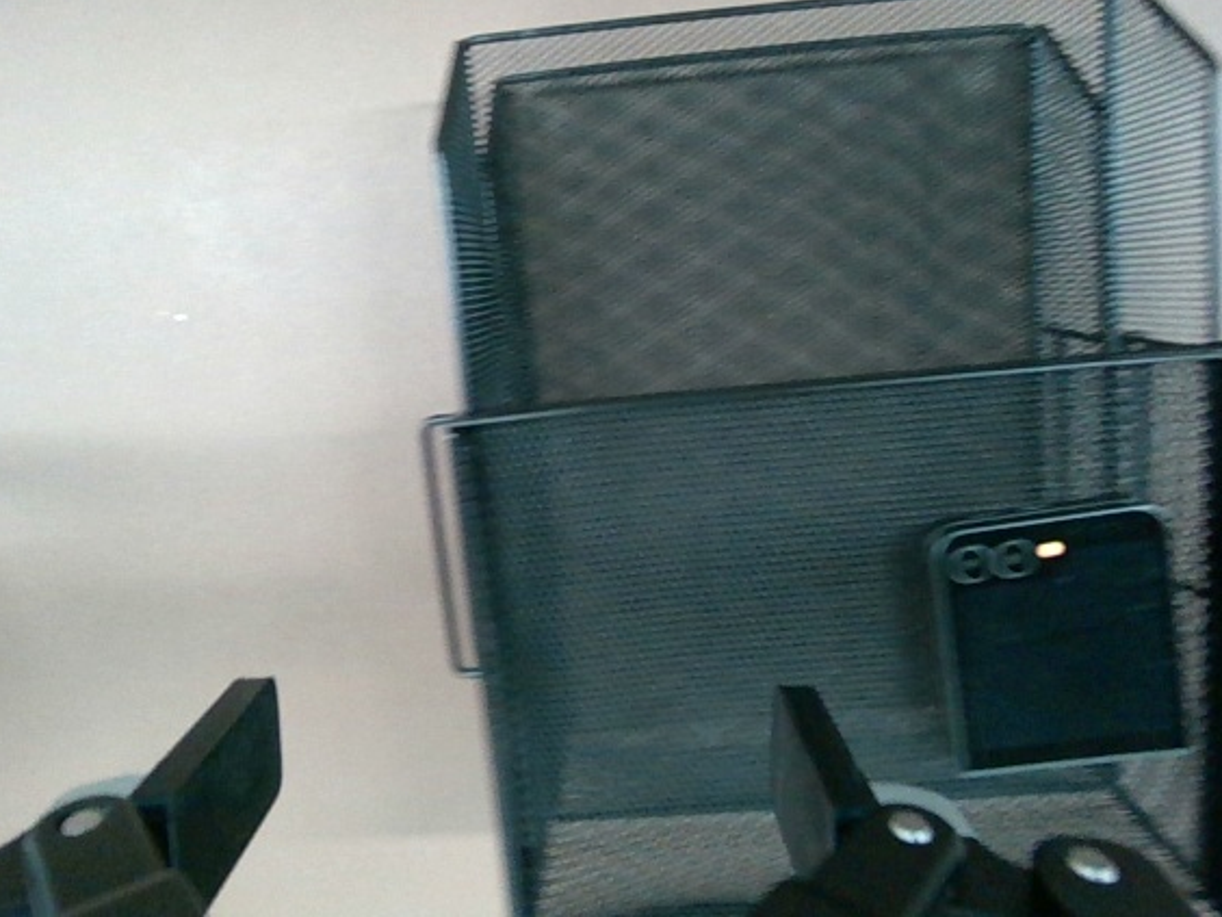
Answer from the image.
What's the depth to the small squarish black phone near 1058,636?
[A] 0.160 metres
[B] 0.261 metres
B
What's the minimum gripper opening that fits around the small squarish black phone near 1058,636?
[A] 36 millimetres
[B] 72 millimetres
B
